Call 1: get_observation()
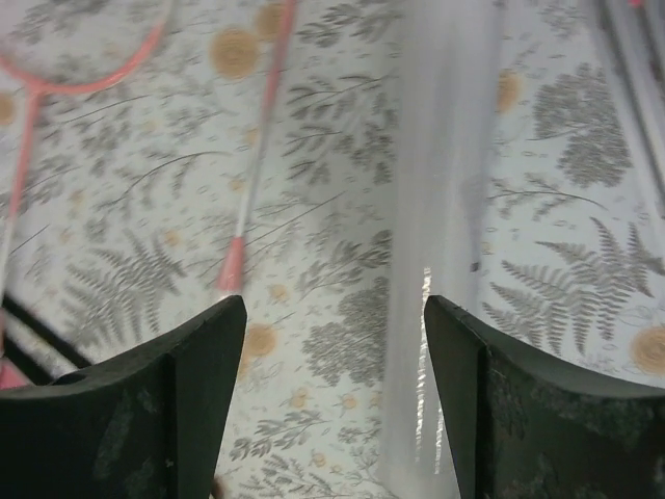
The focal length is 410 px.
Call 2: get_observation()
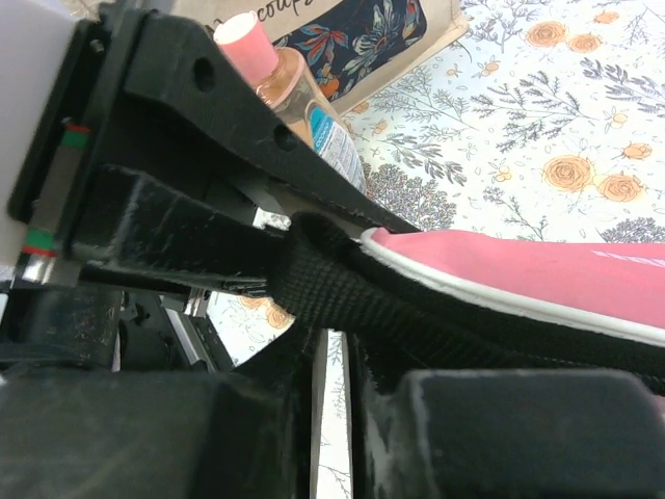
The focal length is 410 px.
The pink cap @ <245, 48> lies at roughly 246 millimeters from the camera.
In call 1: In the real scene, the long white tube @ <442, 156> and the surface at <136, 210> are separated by 266 millimeters, point to point.
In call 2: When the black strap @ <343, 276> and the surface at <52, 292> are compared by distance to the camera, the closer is the black strap @ <343, 276>.
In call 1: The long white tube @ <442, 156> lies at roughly 314 millimeters from the camera.
